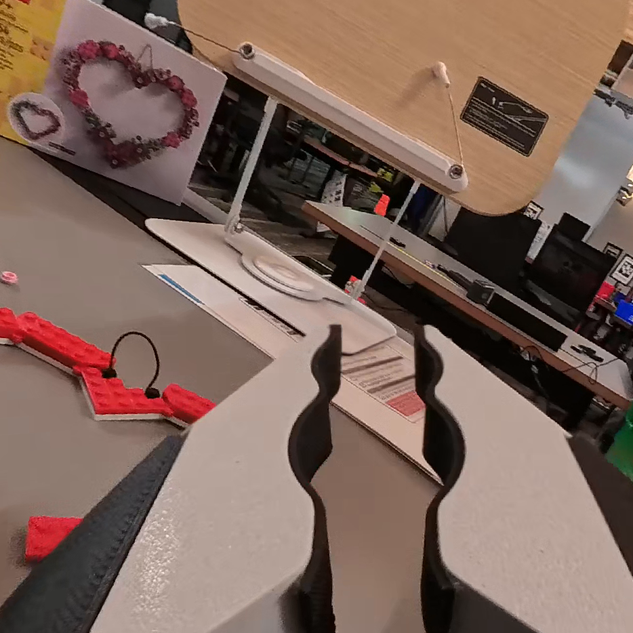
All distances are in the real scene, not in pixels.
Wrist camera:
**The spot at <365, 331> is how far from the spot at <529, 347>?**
1160 mm

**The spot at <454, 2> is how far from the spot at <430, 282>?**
1215 mm

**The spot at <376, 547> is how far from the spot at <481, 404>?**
178 mm

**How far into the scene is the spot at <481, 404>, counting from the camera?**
99 mm

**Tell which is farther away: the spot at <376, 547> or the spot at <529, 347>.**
The spot at <529, 347>

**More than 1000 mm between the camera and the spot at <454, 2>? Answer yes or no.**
No

